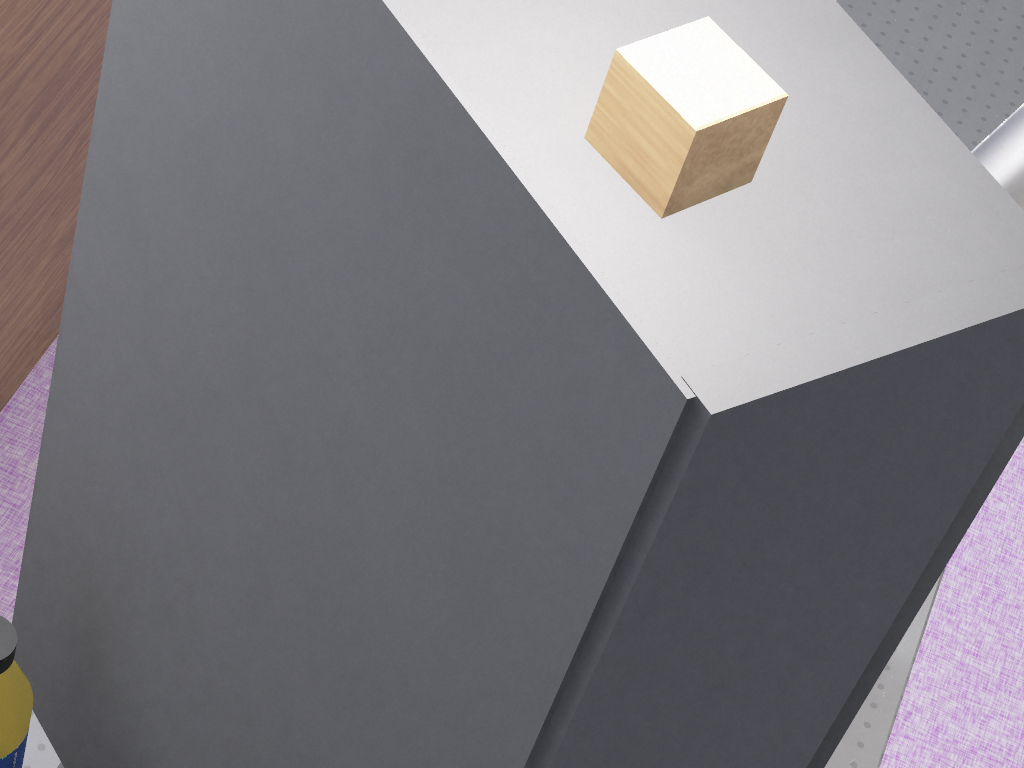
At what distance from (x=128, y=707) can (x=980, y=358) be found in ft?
1.906

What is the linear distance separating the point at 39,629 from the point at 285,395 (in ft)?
1.302

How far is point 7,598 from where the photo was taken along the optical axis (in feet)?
7.764

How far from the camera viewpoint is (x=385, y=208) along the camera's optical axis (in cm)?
94.2

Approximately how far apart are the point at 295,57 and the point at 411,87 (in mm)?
84

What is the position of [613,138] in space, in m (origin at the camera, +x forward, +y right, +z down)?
(0.867, 0.035, -0.084)

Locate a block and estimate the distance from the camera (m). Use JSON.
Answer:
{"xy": [684, 116], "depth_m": 0.835}

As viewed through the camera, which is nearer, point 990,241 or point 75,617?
point 990,241

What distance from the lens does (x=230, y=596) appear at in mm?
1159

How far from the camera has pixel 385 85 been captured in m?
0.918

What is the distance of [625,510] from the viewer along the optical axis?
0.858 meters

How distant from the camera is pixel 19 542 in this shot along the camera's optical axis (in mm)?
2412

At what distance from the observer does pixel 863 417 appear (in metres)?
0.872

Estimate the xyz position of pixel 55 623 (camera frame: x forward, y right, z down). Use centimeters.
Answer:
(136.8, -24.6, 12.9)

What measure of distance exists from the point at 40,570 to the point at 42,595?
16mm

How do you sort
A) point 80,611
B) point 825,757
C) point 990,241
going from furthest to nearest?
point 80,611 > point 825,757 > point 990,241

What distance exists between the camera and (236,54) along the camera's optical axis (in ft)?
3.314
